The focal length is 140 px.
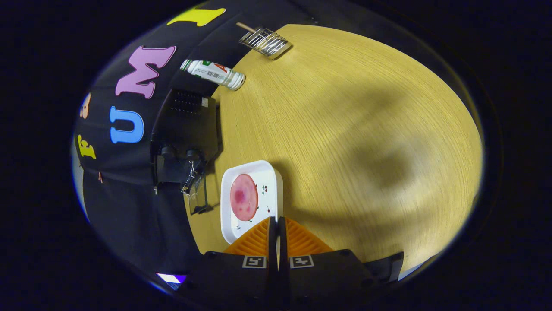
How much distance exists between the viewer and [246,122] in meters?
0.291

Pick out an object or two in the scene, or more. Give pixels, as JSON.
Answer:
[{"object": "plate", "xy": [269, 173]}]

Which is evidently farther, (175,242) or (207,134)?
(175,242)

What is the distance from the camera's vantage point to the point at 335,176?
0.516 feet

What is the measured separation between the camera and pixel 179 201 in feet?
2.854

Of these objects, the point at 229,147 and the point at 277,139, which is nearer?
the point at 277,139

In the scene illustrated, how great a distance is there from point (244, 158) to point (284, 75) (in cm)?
21.1

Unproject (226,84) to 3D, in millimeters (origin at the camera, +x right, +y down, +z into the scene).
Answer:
(-150, -249, 325)

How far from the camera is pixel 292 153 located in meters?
0.203

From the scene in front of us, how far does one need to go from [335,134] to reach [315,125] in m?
0.034

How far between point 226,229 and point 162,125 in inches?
11.52

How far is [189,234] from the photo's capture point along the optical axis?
0.789 metres

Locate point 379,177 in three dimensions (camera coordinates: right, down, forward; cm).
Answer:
(10.6, 2.0, 12.2)

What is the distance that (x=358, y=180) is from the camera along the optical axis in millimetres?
138

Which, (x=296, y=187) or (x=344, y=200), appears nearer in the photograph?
(x=344, y=200)

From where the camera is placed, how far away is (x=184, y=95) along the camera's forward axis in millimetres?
321

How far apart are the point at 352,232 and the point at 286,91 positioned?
0.876ft

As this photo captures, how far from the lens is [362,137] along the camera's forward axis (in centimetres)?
13.8
